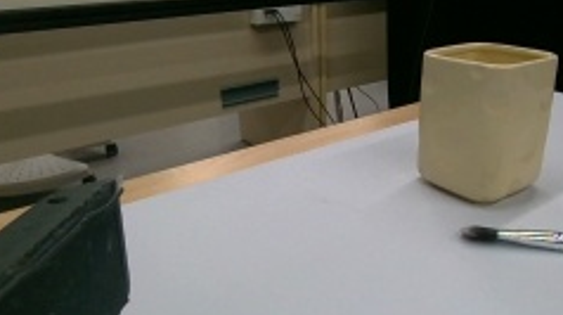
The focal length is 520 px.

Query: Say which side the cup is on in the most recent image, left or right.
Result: Right.
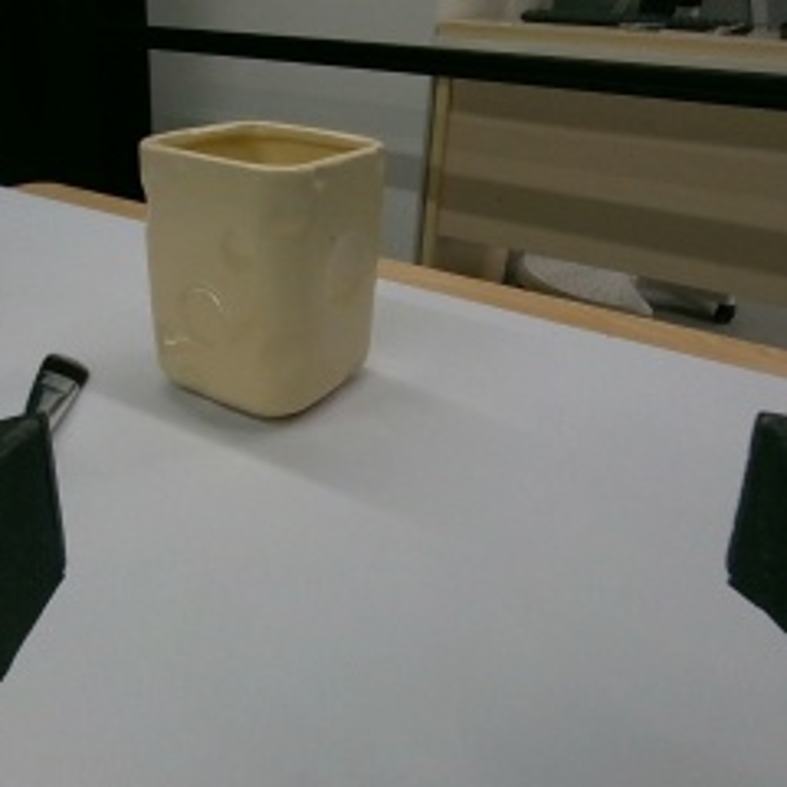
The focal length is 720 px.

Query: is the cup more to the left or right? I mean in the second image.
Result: Left.
